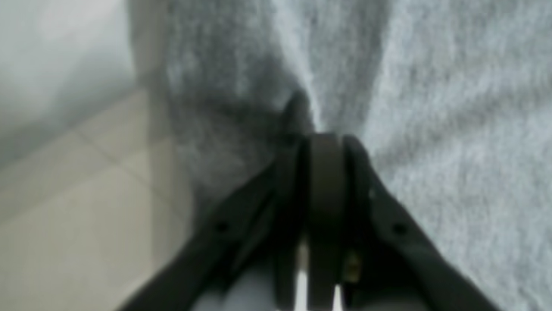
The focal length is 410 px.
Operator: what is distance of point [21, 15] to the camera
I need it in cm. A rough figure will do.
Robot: 10
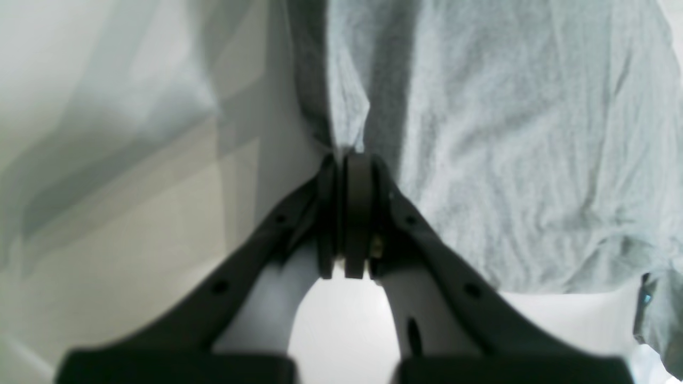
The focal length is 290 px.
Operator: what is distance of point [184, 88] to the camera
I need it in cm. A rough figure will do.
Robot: 10
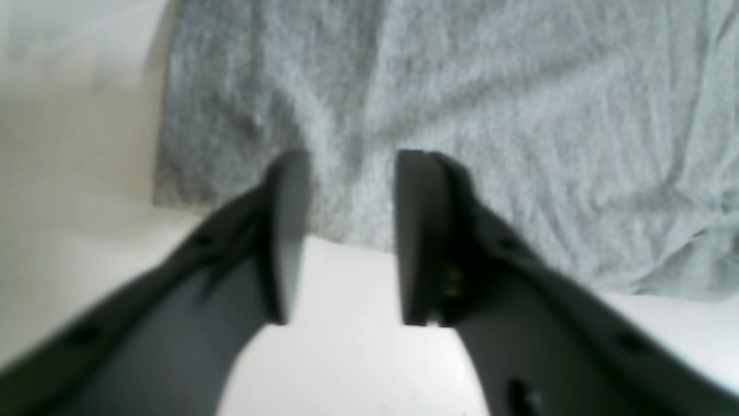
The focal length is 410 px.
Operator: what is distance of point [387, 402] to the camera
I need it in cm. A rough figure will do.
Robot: 15
